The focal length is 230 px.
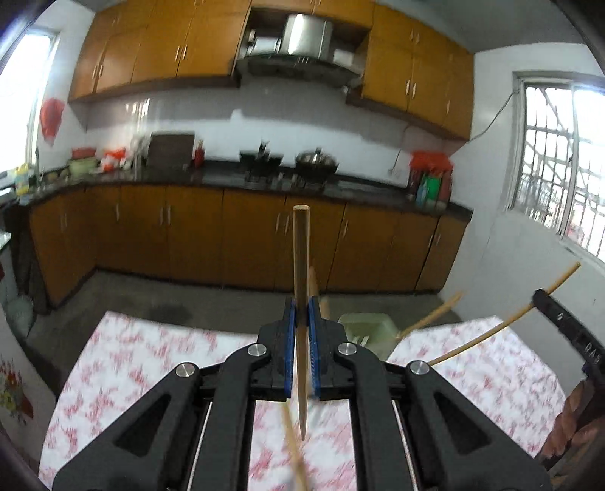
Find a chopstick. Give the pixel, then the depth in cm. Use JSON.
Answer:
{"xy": [301, 264], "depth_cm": 10.3}

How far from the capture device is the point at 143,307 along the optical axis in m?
1.230

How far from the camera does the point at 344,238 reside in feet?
5.085

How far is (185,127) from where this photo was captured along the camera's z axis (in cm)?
158.9

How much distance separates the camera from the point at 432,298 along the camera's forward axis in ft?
6.180

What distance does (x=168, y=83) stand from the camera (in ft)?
4.034

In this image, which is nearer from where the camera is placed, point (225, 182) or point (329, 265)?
point (225, 182)

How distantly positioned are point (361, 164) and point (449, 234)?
0.972m

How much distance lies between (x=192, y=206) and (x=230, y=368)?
4.705 feet

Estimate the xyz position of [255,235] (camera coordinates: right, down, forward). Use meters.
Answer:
(-0.293, -0.059, 1.451)

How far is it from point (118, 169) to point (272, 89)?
1.452 metres

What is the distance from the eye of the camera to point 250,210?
4.540 feet

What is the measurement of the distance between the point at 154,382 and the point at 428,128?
2.385 meters

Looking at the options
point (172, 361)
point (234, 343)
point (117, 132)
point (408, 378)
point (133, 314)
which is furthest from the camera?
point (117, 132)

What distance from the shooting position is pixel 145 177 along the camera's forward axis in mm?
1259

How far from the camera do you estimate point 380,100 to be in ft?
4.535

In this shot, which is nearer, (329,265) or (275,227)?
(275,227)

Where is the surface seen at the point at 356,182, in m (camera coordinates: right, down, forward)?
(0.482, -0.555, 1.969)
